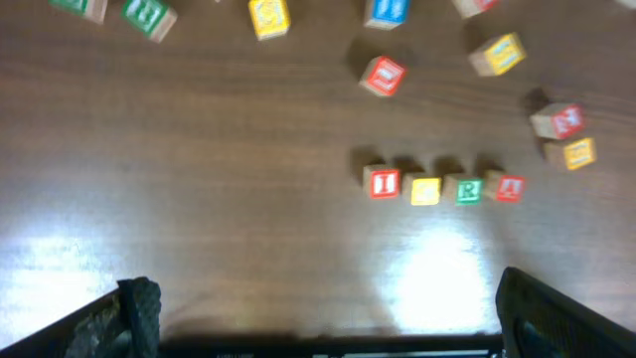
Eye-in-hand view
Q: What is the distance between the point at column 446, row 140 and the point at column 502, row 252, measured point to point in cm? Digits only.
A: 18.0
Q: Is the point at column 396, row 166 out past 19 centimetres from the camera?
A: Yes
Q: Report the depth value at the point at column 378, row 58. [cm] Digits only.
A: 32.5
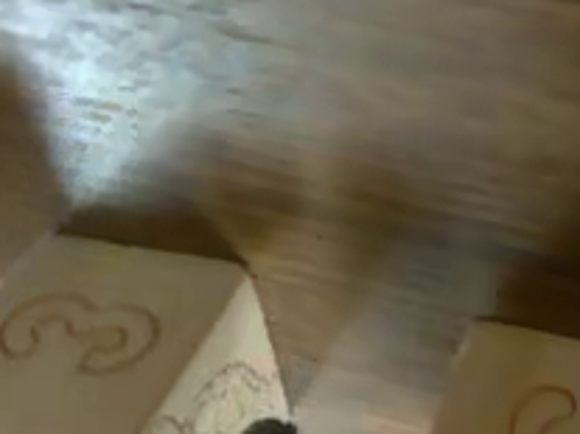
Q: What is the distance between the point at column 522, row 79 and the point at column 208, row 393, measured point to point in cm? Digits only.
A: 5.2
Q: Is the point at column 424, row 77 out past 21 centimetres from the camera?
A: No
Q: Report the depth value at the point at column 522, row 79. [cm] Digits only.
A: 8.2
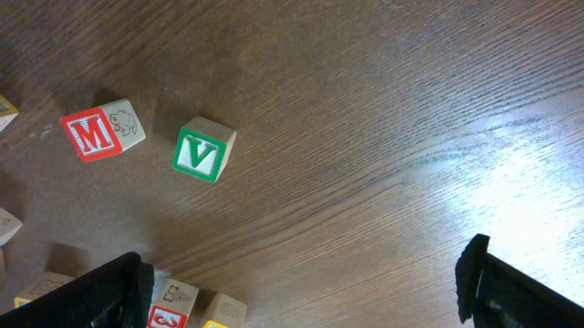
Q: What is the distance between the point at column 26, row 177 and the point at column 521, row 113, measured point to point in cm? Digits only.
A: 36.6
Q: Is the point at column 224, row 292 out past 10 centimetres from the camera?
A: Yes
Q: Report the depth value at the point at column 388, row 284. [cm] Digits only.
A: 25.8
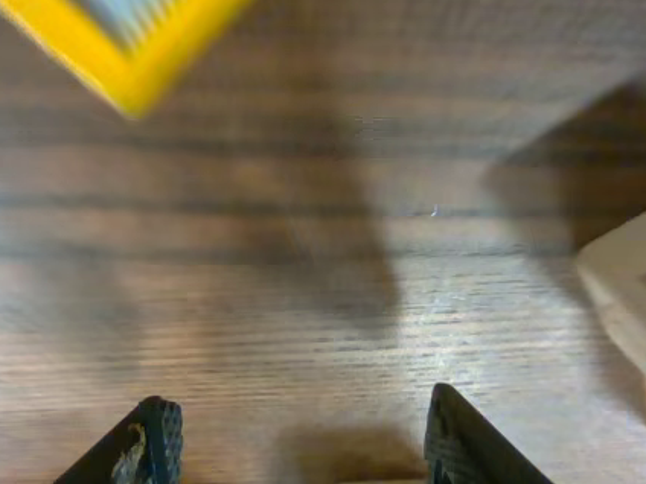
Q: What is the distance between the point at column 532, row 75 and the point at column 558, row 2, measured point to point in cm? Digits only.
A: 1.1
Q: Is the point at column 556, row 433 out past 32 centimetres from the camera?
A: No
Q: Report the depth value at the point at column 532, row 75. [cm] Digits only.
A: 8.4
